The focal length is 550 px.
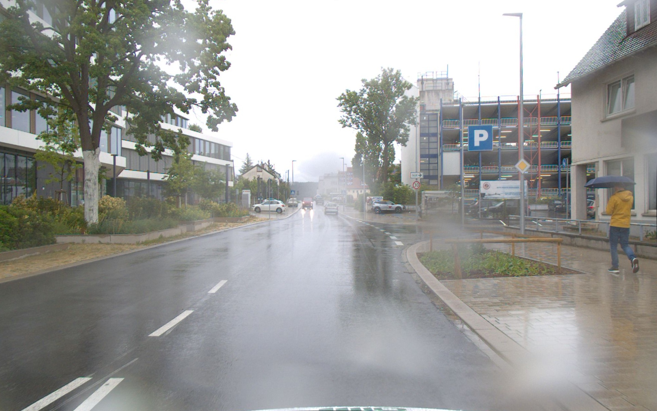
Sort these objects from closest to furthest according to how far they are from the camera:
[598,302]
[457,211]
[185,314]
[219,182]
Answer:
[185,314] → [598,302] → [457,211] → [219,182]

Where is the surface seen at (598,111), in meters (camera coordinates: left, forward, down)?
(-10.96, 22.92, -3.57)

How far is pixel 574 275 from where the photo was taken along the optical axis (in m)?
10.9

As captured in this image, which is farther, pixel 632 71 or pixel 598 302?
pixel 632 71

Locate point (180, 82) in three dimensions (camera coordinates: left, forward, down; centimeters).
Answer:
(638, 2295, -474)

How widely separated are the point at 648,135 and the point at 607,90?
12.4ft

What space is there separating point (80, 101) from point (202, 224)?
32.5 feet

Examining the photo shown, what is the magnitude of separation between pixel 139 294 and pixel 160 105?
15949 millimetres

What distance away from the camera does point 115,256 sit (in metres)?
15.2

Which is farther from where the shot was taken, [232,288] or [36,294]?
[36,294]

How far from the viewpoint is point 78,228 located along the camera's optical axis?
21.6 metres

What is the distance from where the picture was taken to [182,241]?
20619 millimetres

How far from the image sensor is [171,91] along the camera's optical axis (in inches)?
988

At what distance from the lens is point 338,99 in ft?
246

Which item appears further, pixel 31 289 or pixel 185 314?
pixel 31 289

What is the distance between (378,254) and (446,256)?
2785cm

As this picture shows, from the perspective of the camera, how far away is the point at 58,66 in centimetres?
1943

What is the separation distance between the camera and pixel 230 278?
11.0 metres

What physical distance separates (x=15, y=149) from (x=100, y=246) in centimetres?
2886

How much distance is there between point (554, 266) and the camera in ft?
41.3

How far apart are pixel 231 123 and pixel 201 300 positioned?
1680 centimetres

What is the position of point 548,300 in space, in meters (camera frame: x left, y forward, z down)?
(-3.26, 8.41, 1.42)

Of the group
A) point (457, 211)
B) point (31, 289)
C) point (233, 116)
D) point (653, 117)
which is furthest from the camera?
point (457, 211)
